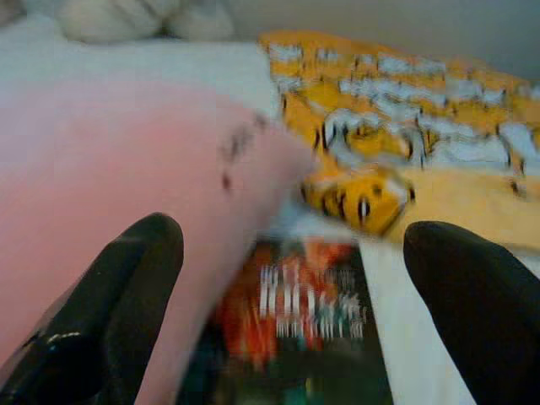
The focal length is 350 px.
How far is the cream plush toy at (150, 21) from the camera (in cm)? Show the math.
True size ~ 45.4 cm
Edge pixels: (59, 21), (231, 21)
Apparent size = 231 - 59 = 172 px
Depth = focal length * true size / apparent size = 350 * 45.4 / 172 = 92.4 cm
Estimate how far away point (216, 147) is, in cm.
23.0
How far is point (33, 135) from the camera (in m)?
0.20
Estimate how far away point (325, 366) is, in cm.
21.9
